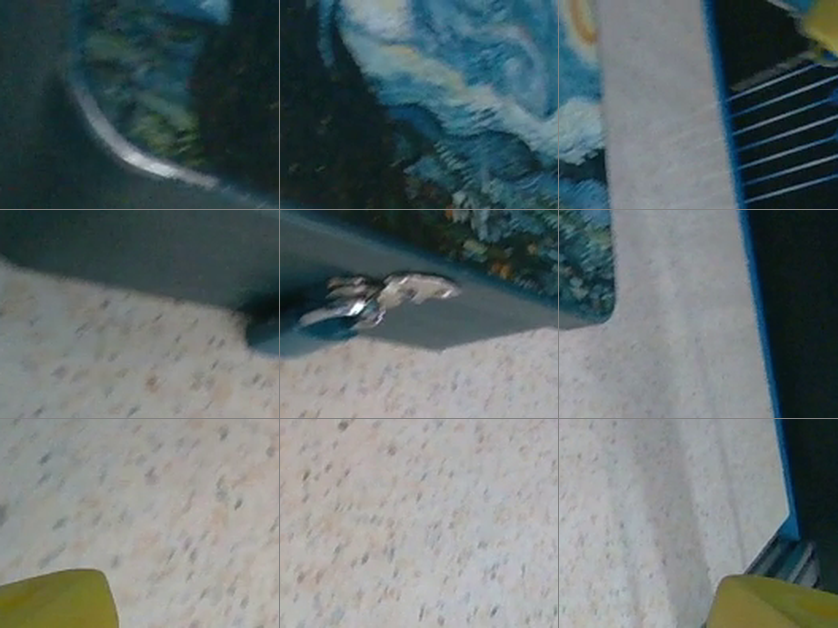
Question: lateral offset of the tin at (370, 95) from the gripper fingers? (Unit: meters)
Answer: 0.009m left

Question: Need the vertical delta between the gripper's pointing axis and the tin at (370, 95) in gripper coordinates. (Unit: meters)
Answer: 0.067m up

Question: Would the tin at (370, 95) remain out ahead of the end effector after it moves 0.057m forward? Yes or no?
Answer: yes

